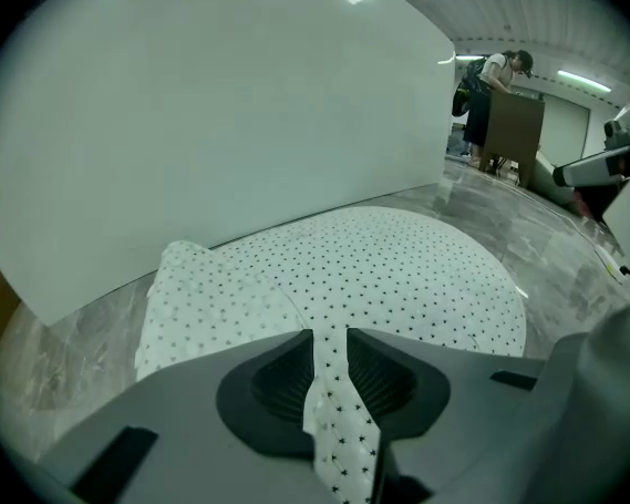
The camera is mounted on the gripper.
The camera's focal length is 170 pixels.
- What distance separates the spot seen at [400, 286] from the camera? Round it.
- 0.18 metres
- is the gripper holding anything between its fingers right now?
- It doesn't look to be holding anything; there's a patterned cloth just beyond the fingers.
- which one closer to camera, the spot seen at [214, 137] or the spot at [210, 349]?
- The spot at [210, 349]
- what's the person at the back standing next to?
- a brown cabinet or desk
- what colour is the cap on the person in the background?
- The cap is black.
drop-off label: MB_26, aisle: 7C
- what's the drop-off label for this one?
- MB_26
